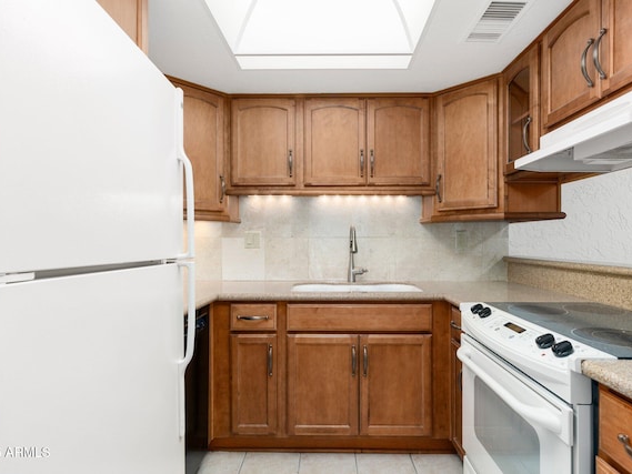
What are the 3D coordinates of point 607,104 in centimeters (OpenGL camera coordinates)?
(94, 43, -132)

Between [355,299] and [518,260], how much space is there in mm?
1165

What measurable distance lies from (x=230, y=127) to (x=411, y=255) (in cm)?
148

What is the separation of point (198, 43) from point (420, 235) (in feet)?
5.91

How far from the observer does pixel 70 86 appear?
0.67 m

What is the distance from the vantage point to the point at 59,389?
0.65 meters

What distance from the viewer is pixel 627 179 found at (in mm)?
1709

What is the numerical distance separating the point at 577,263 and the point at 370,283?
3.97 feet

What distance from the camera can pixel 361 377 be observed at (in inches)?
88.2

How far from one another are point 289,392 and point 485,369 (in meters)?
1.11

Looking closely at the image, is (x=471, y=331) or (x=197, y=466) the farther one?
(x=197, y=466)

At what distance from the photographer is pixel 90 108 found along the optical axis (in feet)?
2.40

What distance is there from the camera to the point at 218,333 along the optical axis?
89.4 inches

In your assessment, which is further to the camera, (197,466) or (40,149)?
(197,466)

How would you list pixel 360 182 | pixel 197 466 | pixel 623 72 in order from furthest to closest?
pixel 360 182 > pixel 197 466 > pixel 623 72

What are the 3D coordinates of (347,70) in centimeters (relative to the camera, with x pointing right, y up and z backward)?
(17, 91, -226)

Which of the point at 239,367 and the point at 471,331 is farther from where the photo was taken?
the point at 239,367

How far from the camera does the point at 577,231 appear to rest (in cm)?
209

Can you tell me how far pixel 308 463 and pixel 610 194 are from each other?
1.97 meters

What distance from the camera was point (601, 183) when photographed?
6.12 feet

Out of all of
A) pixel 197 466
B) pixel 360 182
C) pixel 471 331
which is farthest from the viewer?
pixel 360 182

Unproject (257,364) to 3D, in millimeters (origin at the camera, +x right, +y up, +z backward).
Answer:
(-322, -702, -2272)

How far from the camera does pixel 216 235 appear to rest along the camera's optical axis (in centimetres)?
288
